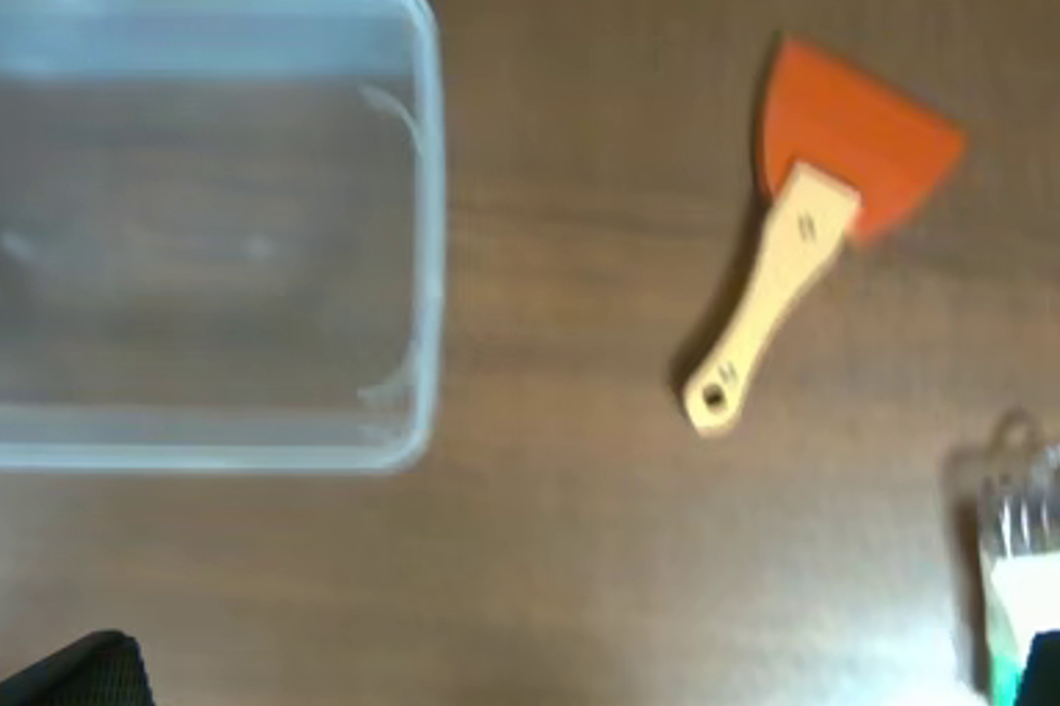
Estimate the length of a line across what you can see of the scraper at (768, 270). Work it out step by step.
Real size ~ 17.9 cm
Endpoints: (686, 411), (879, 84)
Size in pixels = sqrt((879 - 686)**2 + (411 - 84)**2) = 380 px
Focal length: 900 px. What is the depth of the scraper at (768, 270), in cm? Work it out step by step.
Distance from the camera = focal length * real size / size in pixels = 900 * 17.9 / 380 = 42.4 cm
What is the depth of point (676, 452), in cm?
43.2
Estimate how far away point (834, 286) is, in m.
0.430
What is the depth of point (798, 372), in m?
0.431
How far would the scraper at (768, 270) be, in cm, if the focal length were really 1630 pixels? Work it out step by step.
Distance from the camera = focal length * real size / size in pixels = 1630 * 17.9 / 380 = 76.8 cm
